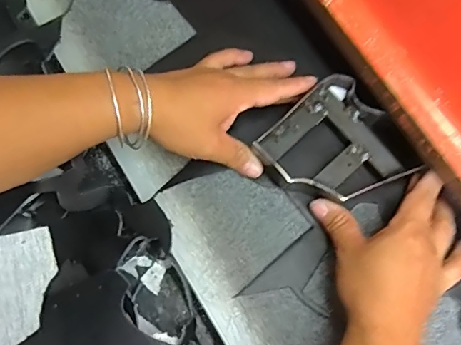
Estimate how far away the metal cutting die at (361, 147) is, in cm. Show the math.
Endpoints: (324, 77), (414, 173)
Actual span ~ 11.4 cm
Span in the image = sqrt((414 - 324)**2 + (173 - 77)**2) = 132 px
Focal length ~ 470 px
Distance from the camera = focal length * actual span / span in the image = 470 * 11.4 / 132 = 40.6 cm
